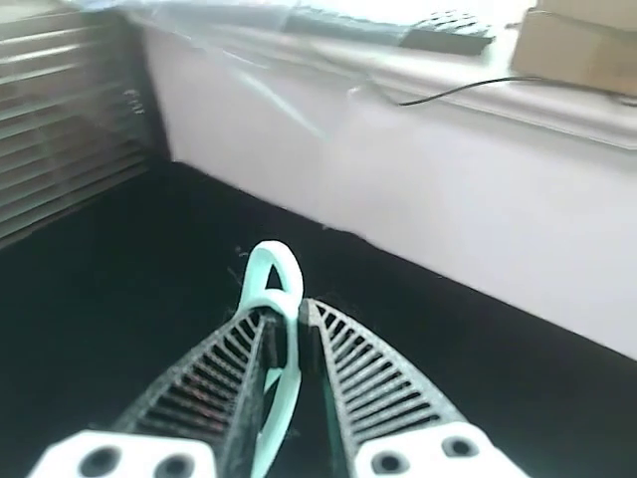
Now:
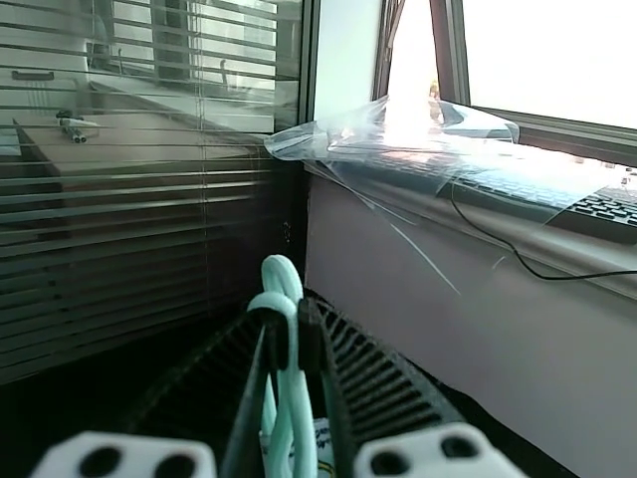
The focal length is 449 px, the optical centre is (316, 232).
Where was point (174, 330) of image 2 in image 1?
[35, 236]
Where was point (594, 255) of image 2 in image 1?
[442, 72]
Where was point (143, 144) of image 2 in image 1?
out of view
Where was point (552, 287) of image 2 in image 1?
[408, 112]
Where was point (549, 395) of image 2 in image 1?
[417, 215]
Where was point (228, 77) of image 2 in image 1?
out of view
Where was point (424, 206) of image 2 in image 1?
[273, 46]
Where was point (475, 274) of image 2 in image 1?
[337, 113]
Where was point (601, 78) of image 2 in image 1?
out of view
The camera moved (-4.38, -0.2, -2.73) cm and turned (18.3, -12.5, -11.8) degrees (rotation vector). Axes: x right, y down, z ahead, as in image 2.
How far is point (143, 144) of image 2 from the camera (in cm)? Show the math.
Same point in image 1: out of view, so can't triangulate
Estimated depth ≈ 63.8 cm
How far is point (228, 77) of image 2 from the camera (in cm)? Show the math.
Same point in image 1: out of view, so can't triangulate
Estimated depth ≈ 66.7 cm
